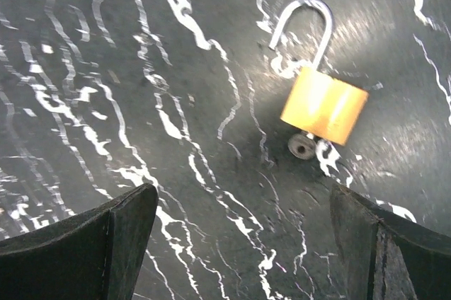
In image terms, the vertical direction the small brass padlock at (324, 105) must move to reach the shackle at (312, 3) is up.
Increasing the gripper's distance from the shackle at (312, 3) requires a lateral move to the left.
The gripper is, relative to the small brass padlock at (324, 105) in this image, on the left.
